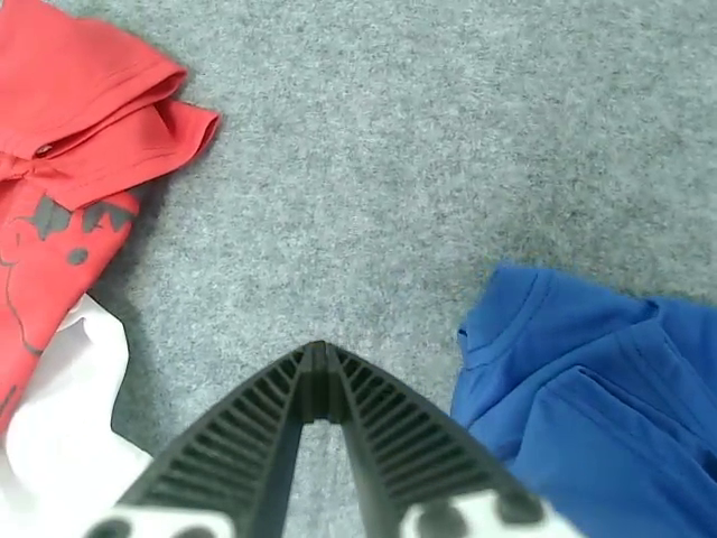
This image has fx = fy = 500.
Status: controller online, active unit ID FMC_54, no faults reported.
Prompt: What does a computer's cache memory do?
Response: It keeps frequently used data close to the processor so it can be accessed quickly.

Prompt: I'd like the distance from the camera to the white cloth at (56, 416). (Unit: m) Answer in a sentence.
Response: Seen from the camera, the white cloth at (56, 416) lies at a depth of 0.25 m.

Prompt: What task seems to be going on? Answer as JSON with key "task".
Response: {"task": "handling clothes or cloths with a gripper"}

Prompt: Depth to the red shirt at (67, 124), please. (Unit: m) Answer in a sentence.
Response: The distance between the lens and the red shirt at (67, 124) is 0.26 m.

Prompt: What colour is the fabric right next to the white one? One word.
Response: Red

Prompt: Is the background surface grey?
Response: Yes, the surface is grey.

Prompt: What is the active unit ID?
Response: The active unit ID is FMC_54.

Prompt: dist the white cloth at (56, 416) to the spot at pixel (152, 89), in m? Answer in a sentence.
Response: distance from the white cloth at (56, 416) to the spot at pixel (152, 89) is roughly 0.18 m

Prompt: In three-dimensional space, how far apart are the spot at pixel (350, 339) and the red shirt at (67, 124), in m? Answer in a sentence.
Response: The red shirt at (67, 124) lies at a distance from the spot at pixel (350, 339) of about 0.19 m.

